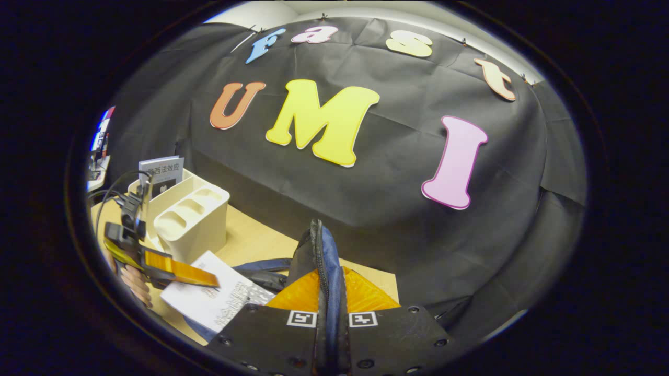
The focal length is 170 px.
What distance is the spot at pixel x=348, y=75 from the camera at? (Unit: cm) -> 43.4 centimetres.
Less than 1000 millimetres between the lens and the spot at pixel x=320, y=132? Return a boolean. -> True
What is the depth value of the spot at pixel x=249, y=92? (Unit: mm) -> The camera is 559 millimetres from the spot at pixel x=249, y=92.
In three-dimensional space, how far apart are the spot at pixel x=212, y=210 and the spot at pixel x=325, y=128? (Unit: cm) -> About 42.5 centimetres, straight-line.
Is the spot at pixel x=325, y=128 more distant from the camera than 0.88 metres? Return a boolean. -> False
